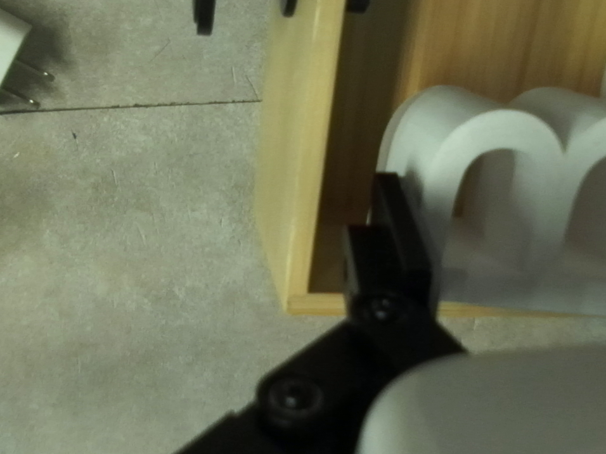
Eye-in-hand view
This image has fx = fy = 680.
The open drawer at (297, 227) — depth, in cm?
Approximately 16.2 centimeters.
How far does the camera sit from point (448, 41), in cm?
Approximately 21.4 centimeters.
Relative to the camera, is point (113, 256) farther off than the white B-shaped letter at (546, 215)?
Yes.
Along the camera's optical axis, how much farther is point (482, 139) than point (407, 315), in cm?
Approximately 4.1 centimeters.
